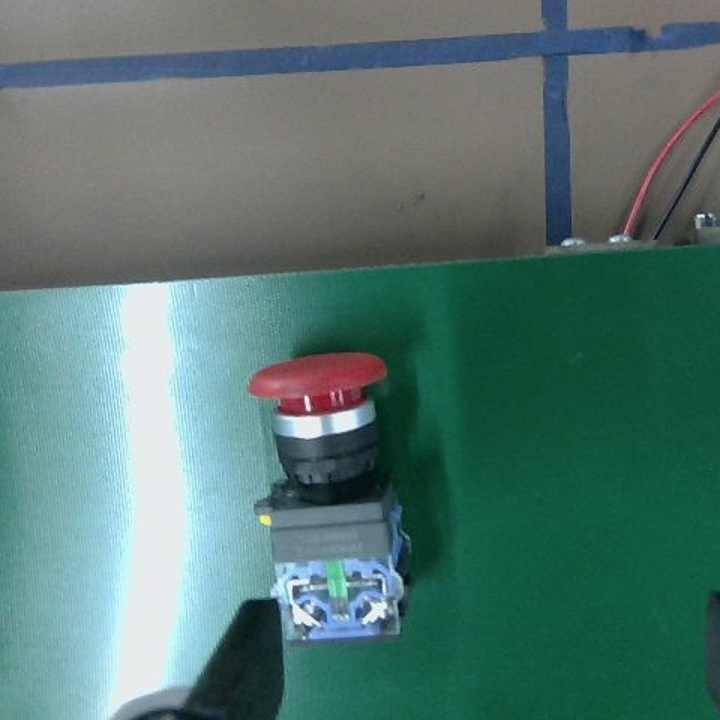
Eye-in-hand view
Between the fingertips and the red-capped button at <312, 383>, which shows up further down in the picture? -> The fingertips are further down in the picture.
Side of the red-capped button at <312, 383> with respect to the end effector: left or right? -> Should be left.
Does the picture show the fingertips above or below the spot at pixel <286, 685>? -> The fingertips appear above the spot at pixel <286, 685> in the picture.
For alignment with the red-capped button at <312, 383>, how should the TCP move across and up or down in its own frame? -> It's 4.8 centimeters left and 4.6 centimeters up in the gripper's frame.
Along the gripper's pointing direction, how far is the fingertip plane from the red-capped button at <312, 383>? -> Around 4.5 centimeters forward.
